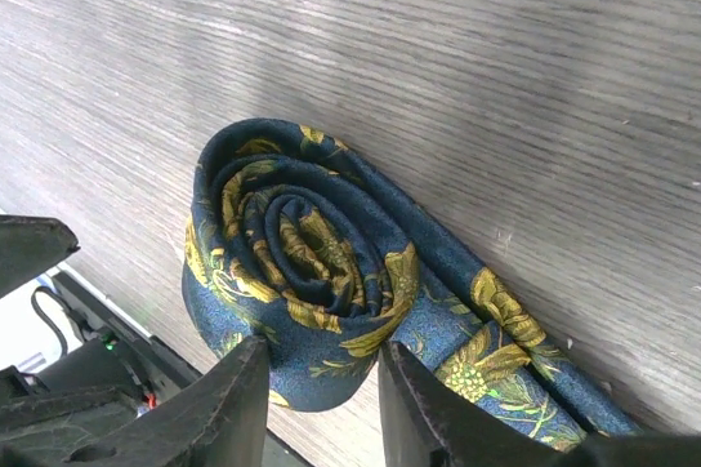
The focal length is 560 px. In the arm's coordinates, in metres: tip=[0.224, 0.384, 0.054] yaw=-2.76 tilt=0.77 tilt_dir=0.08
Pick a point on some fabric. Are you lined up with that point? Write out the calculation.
Fabric: pixel (326, 270)
Spot straight below the gripper: (322, 351)
Error right in the image ≈ -0.008 m
Error up in the image ≈ 0.018 m
Image right, in the arm's axes = (cos(yaw), sin(yaw)) = (cos(-2.76), sin(-2.76)) = (-0.928, -0.372)
Image up, in the arm's axes = (-sin(yaw), cos(yaw)) = (0.372, -0.928)
Move = error right × image right + error up × image up = -0.008 × (-0.928, -0.372) + 0.018 × (0.372, -0.928) = (0.014, -0.014) m
Goal = tip + move = (0.224, 0.384) + (0.014, -0.014) = (0.238, 0.370) m
Length of the move = √(0.014² + (-0.014)²) = 0.01980 m
Lined up (within 0.02 m)? 0.01980 < 0.02, so yes
